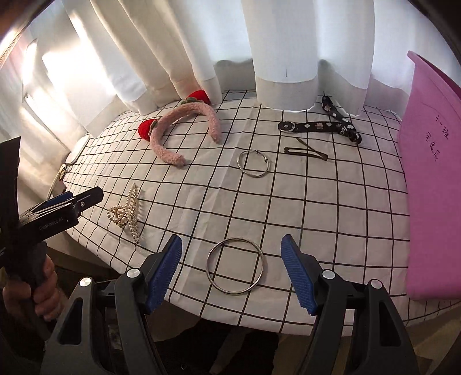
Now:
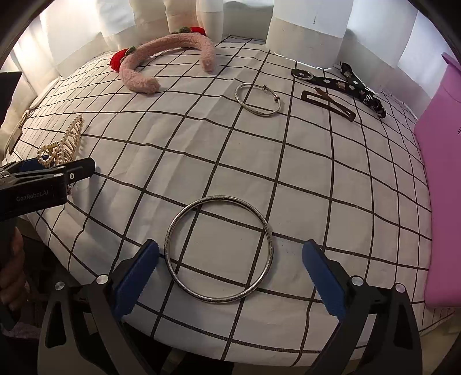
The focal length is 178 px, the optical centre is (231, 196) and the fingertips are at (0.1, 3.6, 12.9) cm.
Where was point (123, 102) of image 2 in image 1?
[162, 173]
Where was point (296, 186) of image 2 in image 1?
[278, 224]
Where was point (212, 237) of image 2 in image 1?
[231, 259]
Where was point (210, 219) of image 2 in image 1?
[230, 249]
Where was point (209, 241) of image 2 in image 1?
[229, 261]
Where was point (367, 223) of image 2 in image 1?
[331, 241]
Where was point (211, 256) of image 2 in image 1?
[231, 269]
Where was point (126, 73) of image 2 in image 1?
[157, 150]
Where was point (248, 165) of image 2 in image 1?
[248, 215]
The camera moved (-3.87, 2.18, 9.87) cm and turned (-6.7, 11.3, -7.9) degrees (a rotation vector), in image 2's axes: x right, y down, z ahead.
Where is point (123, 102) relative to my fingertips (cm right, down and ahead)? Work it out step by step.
Same point in image 1: (162, 173)
Lens distortion: too large to triangulate
Estimated depth ≈ 17.3 cm
Right of the camera ≈ -13.8 cm
Down from the camera ≈ -12.0 cm
From the fingertips = (right, down, depth) - fingertips = (-13.8, -12.0, 17.3) - (0.1, 3.6, 12.9) = (-13.9, -15.6, 4.4) cm
Between the fingers? no
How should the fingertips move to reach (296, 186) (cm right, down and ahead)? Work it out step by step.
Same point in image 1: (278, 224)
Lens distortion: small
Without the rotation = (278, 224) rotated by (6.7, -11.3, 7.9) degrees = (239, 206)
Parallax in x = 239 - 296 = -57 px
Pixels from centre = 239 - 231 = 8 px
Depth = (focal length × move right - pixels from centre × move ahead) / parallax = (178 × (-3.87) - 8 × 9.87) / (-57) = (-688.86 - 78.96) / (-57) = -767.82 / (-57) = 13.5 cm
Right of the camera ≈ 5.1 cm
Down from the camera ≈ -0.8 cm
From the fingertips = (right, down, depth) - fingertips = (5.1, -0.8, 13.5) - (0.1, 3.6, 12.9) = (5.0, -4.4, 0.6) cm
Between the fingers? no
